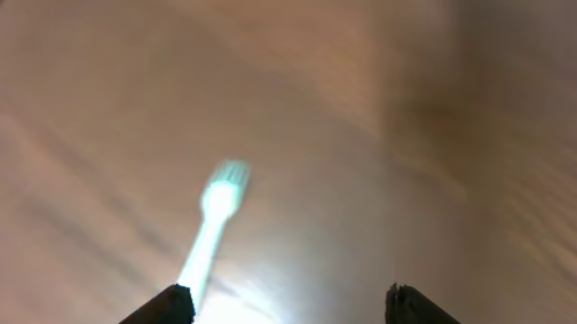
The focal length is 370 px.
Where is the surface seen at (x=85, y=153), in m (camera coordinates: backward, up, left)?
(-0.364, 0.008, 0.200)

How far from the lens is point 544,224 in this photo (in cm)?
30.6

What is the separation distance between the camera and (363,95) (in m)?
0.338

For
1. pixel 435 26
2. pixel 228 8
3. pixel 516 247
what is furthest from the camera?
pixel 228 8

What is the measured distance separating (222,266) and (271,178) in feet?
0.301

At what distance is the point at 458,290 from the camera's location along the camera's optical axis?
308 mm

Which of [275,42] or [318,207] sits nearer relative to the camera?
[318,207]

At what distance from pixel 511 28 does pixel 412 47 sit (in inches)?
3.36

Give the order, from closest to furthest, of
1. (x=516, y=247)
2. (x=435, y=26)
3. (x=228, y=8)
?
(x=516, y=247)
(x=435, y=26)
(x=228, y=8)

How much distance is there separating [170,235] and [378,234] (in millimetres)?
190

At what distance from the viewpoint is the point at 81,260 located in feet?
1.156

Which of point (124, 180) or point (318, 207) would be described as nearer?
point (318, 207)

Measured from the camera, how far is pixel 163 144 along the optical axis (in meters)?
0.355

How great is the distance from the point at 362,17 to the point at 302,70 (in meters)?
0.073

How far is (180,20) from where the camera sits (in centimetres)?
36.8

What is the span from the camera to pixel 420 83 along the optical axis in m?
0.332

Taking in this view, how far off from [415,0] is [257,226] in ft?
0.821

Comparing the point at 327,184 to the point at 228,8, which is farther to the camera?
the point at 228,8

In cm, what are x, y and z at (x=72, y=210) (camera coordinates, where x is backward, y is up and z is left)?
(-35.9, -4.7, 21.1)

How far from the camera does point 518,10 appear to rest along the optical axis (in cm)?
32.9

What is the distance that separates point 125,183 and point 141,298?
0.358 feet

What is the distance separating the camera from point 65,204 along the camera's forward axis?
1.184 feet

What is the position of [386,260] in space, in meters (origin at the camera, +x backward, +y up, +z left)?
(-0.318, -0.085, -0.084)
